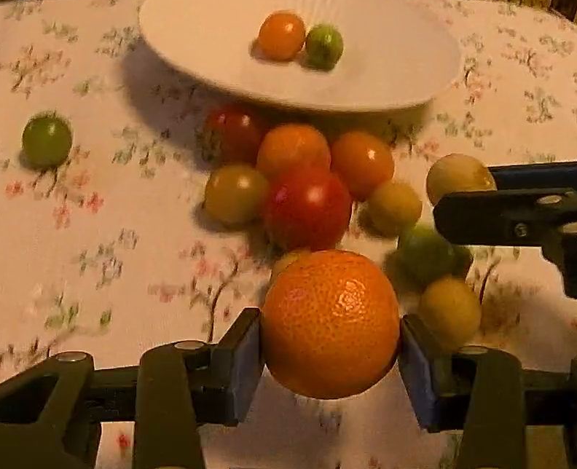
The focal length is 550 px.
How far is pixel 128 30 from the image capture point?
370mm

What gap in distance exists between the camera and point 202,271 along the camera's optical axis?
0.770 ft

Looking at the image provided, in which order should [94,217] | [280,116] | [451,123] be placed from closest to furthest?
1. [94,217]
2. [280,116]
3. [451,123]

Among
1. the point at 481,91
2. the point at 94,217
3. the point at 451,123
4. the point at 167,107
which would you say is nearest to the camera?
the point at 94,217

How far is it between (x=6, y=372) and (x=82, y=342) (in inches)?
1.34

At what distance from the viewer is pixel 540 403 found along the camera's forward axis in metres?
0.09

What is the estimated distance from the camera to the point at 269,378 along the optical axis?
0.665ft

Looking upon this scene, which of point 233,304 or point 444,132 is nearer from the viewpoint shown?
point 233,304

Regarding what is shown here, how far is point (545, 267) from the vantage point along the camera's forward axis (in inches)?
9.95

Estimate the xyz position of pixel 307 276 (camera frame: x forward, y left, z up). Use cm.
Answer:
(13.9, -0.5, -1.1)

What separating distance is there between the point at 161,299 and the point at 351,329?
4.49 inches

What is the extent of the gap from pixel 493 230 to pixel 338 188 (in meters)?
0.09

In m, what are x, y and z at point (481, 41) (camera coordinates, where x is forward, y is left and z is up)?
(0.432, -0.167, 0.168)

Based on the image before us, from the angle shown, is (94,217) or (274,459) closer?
(274,459)

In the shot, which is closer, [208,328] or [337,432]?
[337,432]

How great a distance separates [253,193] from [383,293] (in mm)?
119

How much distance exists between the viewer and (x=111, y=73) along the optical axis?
0.33 metres

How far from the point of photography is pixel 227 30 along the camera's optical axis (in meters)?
0.36

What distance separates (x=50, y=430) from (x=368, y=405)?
147mm

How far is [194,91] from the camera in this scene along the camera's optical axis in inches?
12.84

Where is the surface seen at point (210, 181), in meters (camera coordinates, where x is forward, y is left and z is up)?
(0.246, 0.036, 0.024)

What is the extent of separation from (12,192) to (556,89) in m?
0.39

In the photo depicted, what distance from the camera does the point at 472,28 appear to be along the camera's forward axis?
1.470ft
